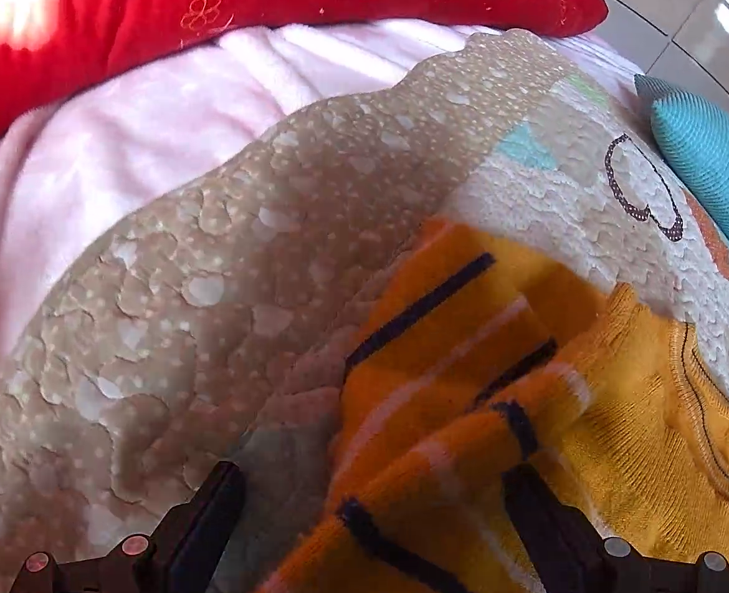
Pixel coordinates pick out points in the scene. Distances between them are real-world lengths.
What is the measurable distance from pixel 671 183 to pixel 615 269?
219 mm

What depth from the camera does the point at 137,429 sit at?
0.340 feet

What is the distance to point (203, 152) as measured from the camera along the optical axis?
17.5 centimetres

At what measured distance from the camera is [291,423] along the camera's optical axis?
0.391 feet

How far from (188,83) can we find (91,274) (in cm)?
16.6

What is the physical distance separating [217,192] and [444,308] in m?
0.107

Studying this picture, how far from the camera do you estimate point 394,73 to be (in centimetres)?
25.7

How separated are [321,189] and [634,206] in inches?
10.46

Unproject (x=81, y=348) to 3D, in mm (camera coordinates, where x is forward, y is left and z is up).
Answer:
(110, 102, -14)

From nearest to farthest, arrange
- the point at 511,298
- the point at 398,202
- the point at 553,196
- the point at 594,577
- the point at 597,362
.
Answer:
the point at 594,577, the point at 597,362, the point at 511,298, the point at 398,202, the point at 553,196

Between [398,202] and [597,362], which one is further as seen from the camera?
[398,202]

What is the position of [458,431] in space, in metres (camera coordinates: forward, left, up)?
(0.080, -0.021, -0.030)

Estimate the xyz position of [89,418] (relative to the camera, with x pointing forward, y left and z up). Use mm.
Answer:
(100, 94, -36)

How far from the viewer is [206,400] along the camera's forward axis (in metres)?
0.115

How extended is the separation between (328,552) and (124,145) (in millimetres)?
217

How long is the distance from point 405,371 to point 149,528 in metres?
0.098

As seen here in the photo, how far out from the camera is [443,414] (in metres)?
0.108

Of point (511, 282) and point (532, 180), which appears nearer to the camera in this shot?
point (511, 282)

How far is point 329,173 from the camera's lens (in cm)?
17.6

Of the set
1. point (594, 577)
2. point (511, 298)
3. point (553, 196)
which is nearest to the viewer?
point (594, 577)

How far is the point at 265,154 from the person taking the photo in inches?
6.76

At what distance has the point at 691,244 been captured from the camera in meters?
0.260

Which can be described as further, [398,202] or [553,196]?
[553,196]
